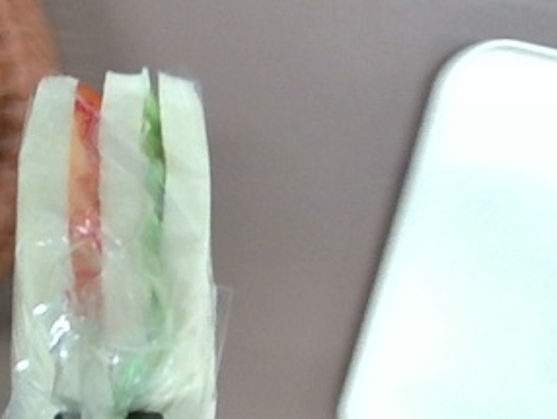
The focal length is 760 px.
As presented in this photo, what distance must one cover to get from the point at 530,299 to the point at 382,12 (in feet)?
0.626

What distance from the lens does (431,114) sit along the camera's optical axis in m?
0.431

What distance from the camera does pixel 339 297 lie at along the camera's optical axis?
0.469 m

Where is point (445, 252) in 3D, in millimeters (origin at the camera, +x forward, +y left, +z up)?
(456, -97, -25)

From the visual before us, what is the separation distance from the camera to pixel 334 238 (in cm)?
45.8

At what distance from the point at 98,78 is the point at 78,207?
291mm

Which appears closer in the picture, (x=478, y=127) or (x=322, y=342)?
(x=478, y=127)

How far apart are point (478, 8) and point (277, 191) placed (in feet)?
0.493

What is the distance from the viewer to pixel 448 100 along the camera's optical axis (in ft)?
1.412

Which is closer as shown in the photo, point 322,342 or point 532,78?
point 532,78

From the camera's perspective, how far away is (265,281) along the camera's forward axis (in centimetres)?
46.6

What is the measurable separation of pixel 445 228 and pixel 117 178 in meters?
0.321

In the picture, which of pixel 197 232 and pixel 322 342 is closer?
pixel 197 232

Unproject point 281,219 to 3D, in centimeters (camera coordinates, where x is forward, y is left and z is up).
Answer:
(45.5, -0.1, -0.6)

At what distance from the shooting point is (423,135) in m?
0.435

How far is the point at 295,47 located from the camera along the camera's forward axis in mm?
427

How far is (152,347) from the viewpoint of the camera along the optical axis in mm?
152

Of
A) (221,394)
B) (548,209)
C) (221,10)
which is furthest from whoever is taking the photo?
(221,394)

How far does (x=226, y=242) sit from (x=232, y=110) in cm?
8.1

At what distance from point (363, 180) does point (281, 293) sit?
8.6 cm

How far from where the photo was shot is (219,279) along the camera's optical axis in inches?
18.33

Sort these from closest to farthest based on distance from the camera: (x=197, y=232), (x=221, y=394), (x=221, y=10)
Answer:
(x=197, y=232)
(x=221, y=10)
(x=221, y=394)

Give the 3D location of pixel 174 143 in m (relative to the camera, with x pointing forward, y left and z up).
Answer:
(0.164, 0.023, 0.015)
